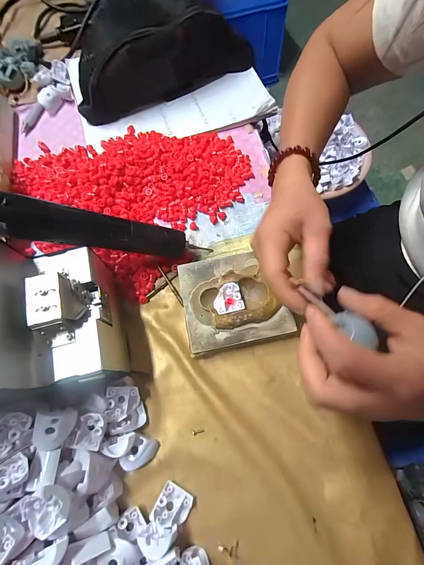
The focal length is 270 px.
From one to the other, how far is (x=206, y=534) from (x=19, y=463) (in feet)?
0.580

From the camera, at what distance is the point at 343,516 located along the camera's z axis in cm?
24.4

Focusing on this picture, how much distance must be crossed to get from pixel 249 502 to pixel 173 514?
0.073 metres

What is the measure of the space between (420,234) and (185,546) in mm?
392

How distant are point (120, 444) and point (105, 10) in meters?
0.595

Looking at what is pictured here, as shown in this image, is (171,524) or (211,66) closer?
(171,524)

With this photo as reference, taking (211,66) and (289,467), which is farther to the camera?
(211,66)

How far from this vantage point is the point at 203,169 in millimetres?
381

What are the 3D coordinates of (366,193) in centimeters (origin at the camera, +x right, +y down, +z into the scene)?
(49.4, -28.2, 84.8)

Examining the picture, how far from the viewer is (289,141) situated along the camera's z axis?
0.293 meters

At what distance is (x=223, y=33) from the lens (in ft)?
1.475

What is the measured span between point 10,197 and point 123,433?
0.241m

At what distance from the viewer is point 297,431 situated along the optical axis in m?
0.272

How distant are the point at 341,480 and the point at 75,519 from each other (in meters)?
0.243

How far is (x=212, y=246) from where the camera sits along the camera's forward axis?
1.171 ft

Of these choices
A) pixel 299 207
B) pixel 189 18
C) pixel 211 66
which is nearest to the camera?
pixel 299 207

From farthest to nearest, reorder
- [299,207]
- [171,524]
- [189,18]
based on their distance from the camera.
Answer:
1. [189,18]
2. [171,524]
3. [299,207]

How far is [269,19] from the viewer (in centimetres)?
137.2

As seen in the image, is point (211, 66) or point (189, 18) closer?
point (189, 18)

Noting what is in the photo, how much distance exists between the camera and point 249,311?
28.8 centimetres

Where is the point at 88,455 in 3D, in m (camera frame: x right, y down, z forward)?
(-0.110, 0.157, 0.247)

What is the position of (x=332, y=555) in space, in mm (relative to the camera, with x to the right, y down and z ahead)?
(109, 246, 233)

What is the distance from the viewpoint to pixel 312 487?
256 millimetres
